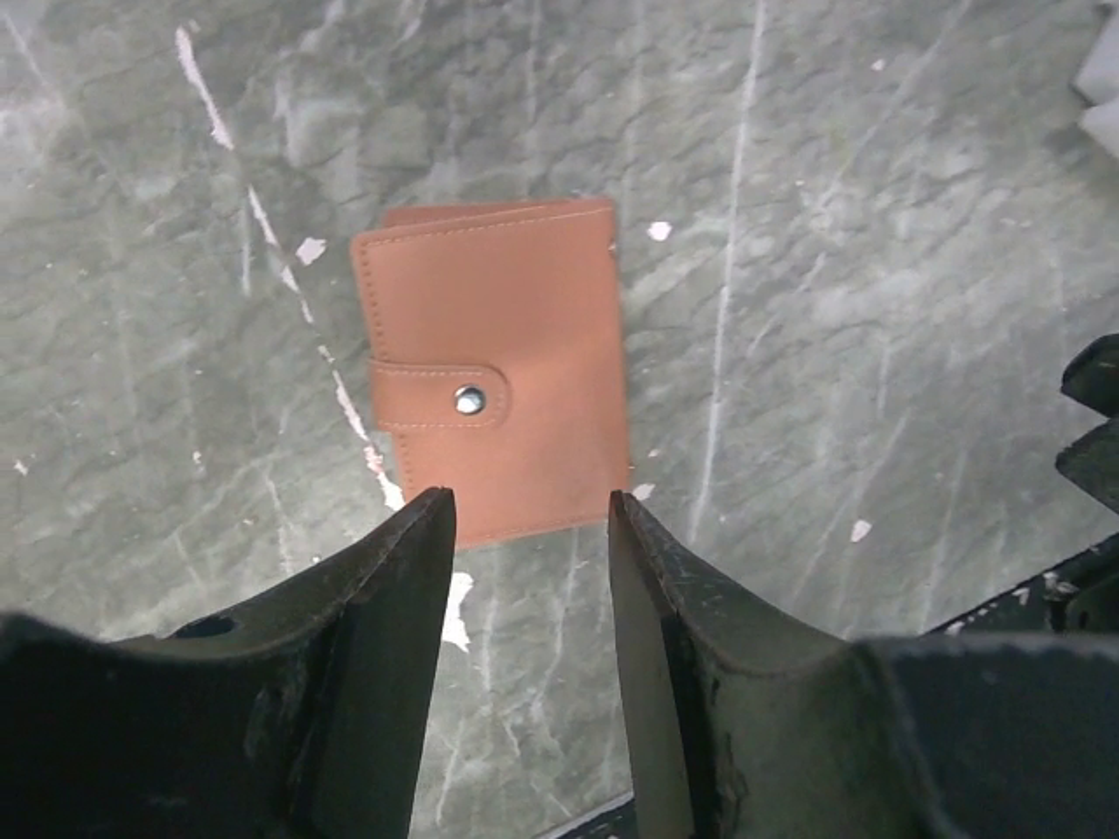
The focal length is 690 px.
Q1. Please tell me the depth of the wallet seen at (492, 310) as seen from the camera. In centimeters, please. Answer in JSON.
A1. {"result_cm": 20.4}

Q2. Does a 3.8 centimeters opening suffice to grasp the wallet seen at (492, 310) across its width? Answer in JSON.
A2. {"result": false}

